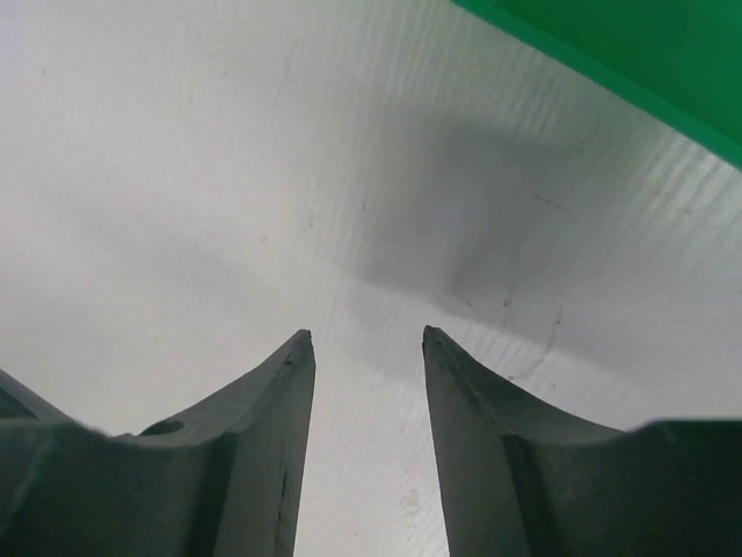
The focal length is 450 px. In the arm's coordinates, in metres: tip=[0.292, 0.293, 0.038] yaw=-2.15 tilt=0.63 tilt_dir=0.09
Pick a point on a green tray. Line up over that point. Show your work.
Green tray: pixel (668, 55)
Where the gripper would land: (397, 307)
Offset right in the image ≈ 0.068 m
Offset up in the image ≈ 0.081 m
Image right, in the arm's axes = (cos(yaw), sin(yaw)) = (cos(-2.15), sin(-2.15)) = (-0.547, -0.837)
Image up, in the arm's axes = (-sin(yaw), cos(yaw)) = (0.837, -0.547)
Move = offset right · image right + offset up · image up = 0.068 · (-0.547, -0.837) + 0.081 · (0.837, -0.547) = (0.031, -0.101) m
Target = tip + move = (0.292, 0.293) + (0.031, -0.101) = (0.323, 0.192) m
Distance to move = √(0.031² + (-0.101)²) = 0.106 m
Lined up already (within 0.02 m)? 0.106 ≥ 0.02, so no
